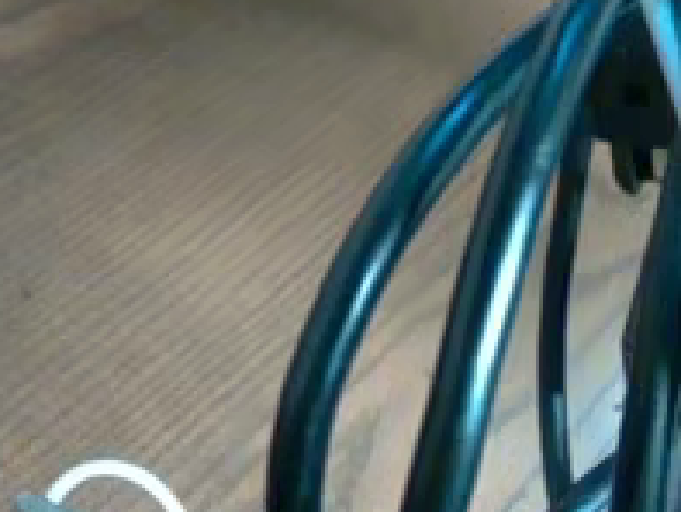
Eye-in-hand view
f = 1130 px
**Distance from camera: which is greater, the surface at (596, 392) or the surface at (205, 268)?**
the surface at (596, 392)

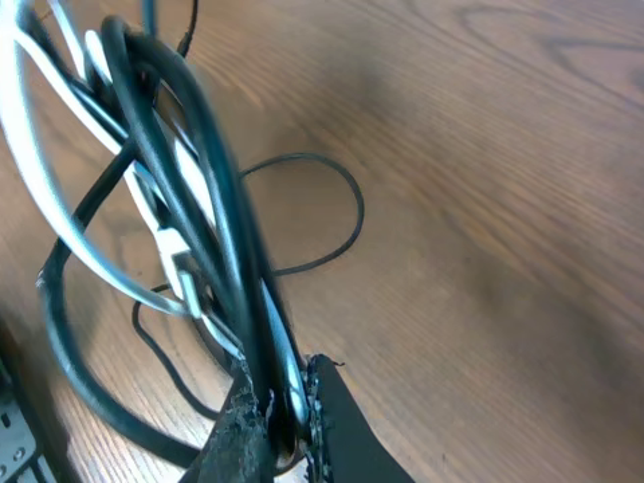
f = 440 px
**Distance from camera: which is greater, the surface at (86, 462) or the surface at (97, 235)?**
the surface at (97, 235)

